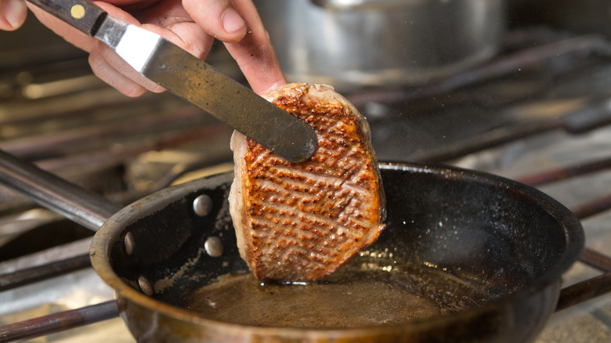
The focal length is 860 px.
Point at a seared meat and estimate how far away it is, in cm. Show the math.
Position in the image: (308, 191)
Endpoints: (281, 280), (334, 92)
Apparent size = √((334 − 281)² + (280 − 92)²) = 195 px
Actual size ≈ 11.7 cm
Distance = focal length × actual size ÷ apparent size = 860 × 11.7 ÷ 195 = 51.6 cm
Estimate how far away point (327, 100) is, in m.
0.508
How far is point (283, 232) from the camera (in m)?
0.520
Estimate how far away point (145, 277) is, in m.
0.532
